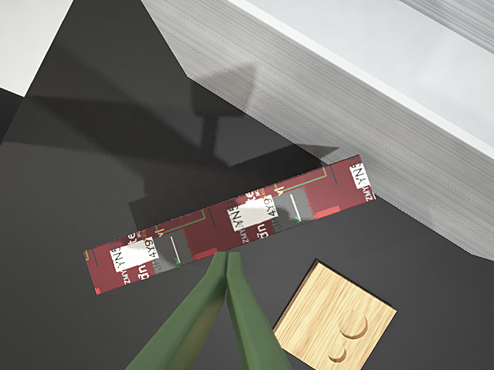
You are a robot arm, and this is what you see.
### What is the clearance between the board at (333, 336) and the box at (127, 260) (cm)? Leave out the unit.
5.8

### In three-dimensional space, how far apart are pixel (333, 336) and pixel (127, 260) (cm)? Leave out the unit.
20.7

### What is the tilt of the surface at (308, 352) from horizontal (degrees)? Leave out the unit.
0

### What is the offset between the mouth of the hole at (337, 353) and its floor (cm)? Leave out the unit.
0.4

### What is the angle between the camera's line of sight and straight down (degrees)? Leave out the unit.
3

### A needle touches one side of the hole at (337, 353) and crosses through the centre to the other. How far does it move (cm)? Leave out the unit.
1.9

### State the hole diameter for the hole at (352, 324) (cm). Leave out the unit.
2.9

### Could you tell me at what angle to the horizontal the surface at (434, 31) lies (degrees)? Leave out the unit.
0

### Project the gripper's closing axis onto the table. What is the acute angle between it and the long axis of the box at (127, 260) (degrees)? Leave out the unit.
20

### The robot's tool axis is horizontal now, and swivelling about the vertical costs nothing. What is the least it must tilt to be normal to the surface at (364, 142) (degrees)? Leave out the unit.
0

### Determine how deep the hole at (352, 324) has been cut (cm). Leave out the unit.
0.4

